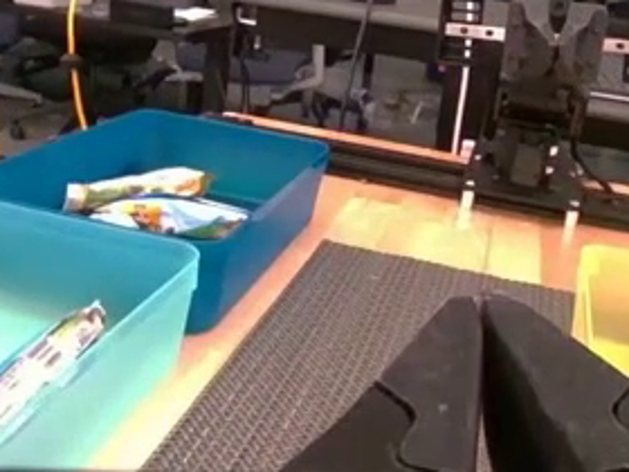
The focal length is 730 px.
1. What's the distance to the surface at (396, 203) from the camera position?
0.719 m
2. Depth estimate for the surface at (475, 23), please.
0.580 m
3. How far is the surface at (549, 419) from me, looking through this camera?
0.067 m
